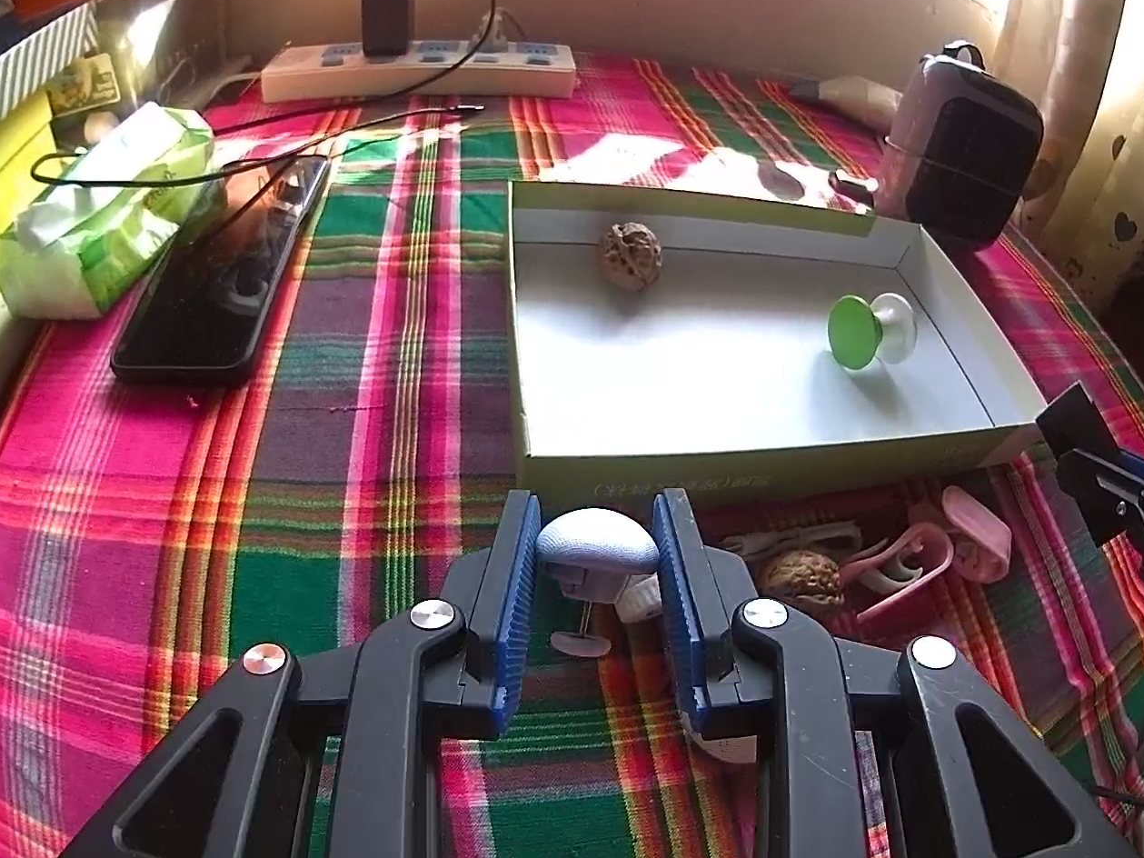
To touch the black phone at pixel column 198, row 318 and then the walnut at pixel column 628, row 248, should the gripper travel to the right or left?
Right.
If the wrist camera rolled 180 degrees about its lens axis, on which side of the walnut at pixel column 628, row 248 would the black phone at pixel column 198, row 318 appear, left or right?
Right.
